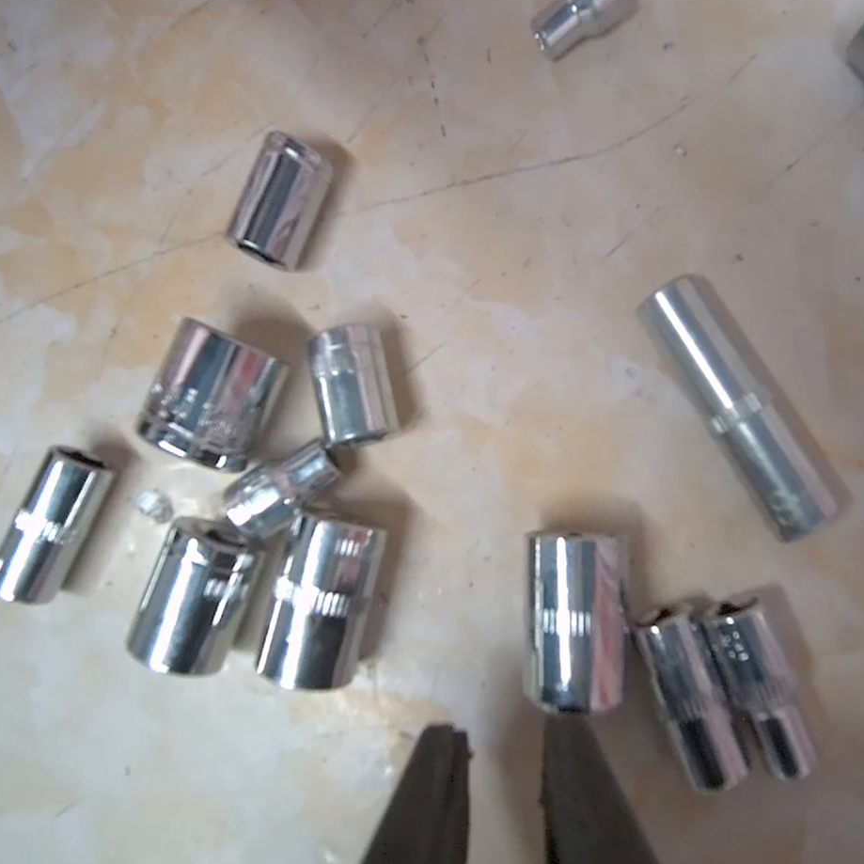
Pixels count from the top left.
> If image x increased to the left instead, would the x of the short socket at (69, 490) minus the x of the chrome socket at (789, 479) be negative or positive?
positive
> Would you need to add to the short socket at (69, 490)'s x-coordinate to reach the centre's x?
yes
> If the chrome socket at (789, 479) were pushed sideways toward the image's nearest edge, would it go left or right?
right
